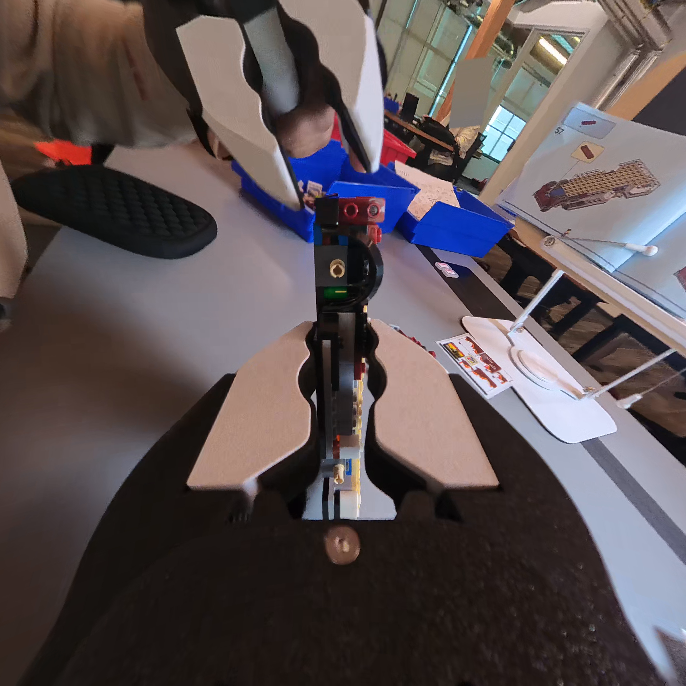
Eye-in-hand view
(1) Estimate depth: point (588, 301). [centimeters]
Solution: It's roughly 168.7 cm from the lens.
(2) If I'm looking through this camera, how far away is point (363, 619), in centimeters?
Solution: Looks like 4.1 cm.
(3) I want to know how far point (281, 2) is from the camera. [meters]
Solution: Roughly 0.118 m from the viewpoint.
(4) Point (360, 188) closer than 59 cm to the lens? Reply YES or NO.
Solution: YES
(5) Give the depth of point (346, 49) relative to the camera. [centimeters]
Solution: Depth: 11.2 cm.
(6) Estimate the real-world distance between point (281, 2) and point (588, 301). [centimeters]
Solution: Around 214.8 cm, point to point.
